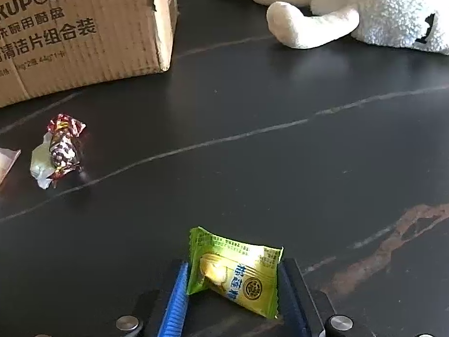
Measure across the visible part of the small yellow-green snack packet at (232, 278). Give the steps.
Real size ≈ 2.4 cm
Edges: (227, 298), (242, 242)
Size in the image = √((242 - 227)² + (298 - 242)²) = 58 px
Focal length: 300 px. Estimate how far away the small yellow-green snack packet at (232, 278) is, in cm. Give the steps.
Depth = focal length × real size / size in the image = 300 × 2.4 / 58 = 12.4 cm
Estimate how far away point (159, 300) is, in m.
0.089
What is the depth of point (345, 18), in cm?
23.0
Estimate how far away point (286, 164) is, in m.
0.165
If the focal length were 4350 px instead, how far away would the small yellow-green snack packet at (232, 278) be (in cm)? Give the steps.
Depth = focal length × real size / size in the image = 4350 × 2.4 / 58 = 180.0 cm
